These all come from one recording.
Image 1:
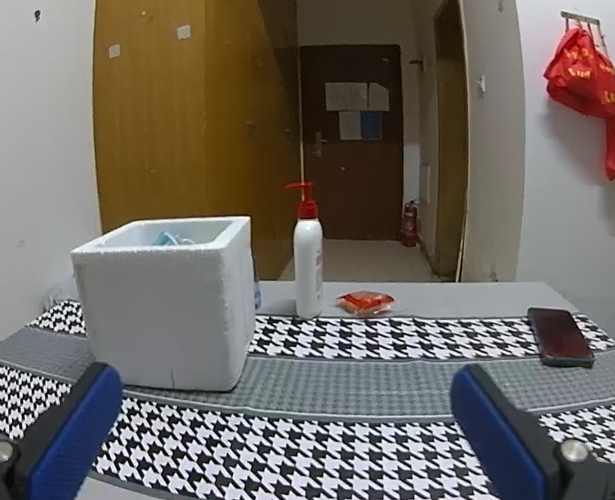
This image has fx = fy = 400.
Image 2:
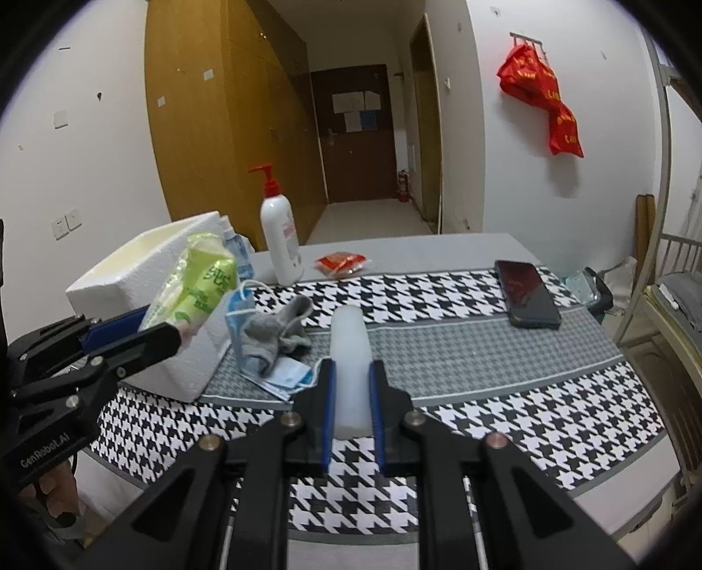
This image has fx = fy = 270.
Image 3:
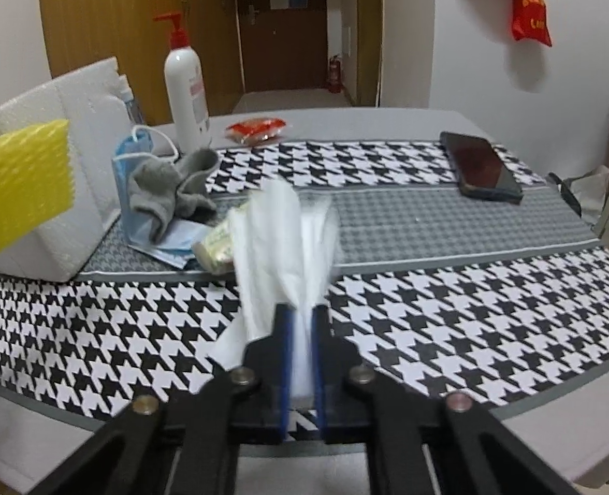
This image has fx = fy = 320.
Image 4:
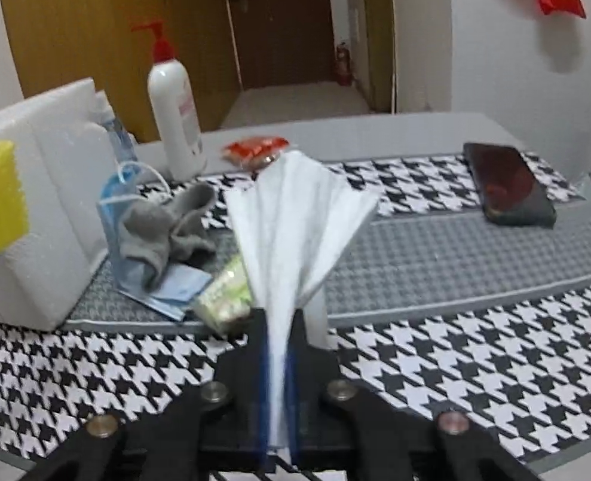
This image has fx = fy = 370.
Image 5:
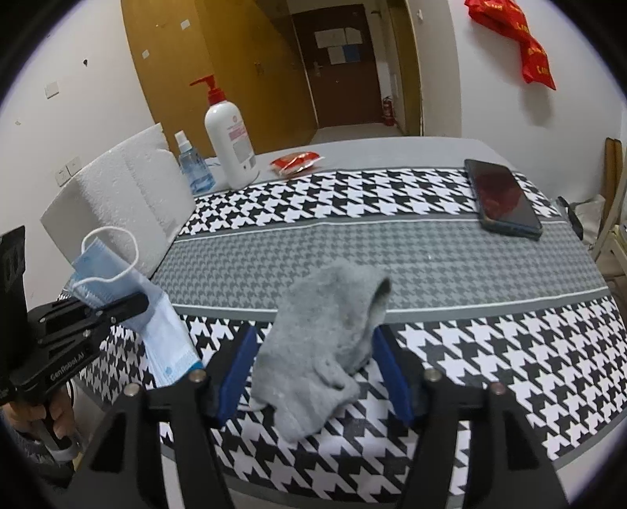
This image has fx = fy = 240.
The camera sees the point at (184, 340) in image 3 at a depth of 19 centimetres.
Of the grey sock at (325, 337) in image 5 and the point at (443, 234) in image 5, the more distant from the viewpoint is the point at (443, 234) in image 5.
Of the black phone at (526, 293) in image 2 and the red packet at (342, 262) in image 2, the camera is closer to the black phone.
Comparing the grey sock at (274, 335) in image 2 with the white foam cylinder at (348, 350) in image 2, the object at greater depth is the grey sock.
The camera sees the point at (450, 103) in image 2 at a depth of 131 centimetres.
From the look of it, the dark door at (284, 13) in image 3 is 295 centimetres from the camera.
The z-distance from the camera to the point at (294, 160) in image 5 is 34 centimetres.
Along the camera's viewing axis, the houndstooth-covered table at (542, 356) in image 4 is 19 centimetres out.
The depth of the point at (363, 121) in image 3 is 47 centimetres.
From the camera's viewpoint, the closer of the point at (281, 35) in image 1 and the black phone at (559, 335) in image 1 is the black phone at (559, 335) in image 1.
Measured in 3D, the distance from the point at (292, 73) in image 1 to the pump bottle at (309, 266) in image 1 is 341 centimetres.
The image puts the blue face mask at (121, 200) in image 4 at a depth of 24 centimetres.
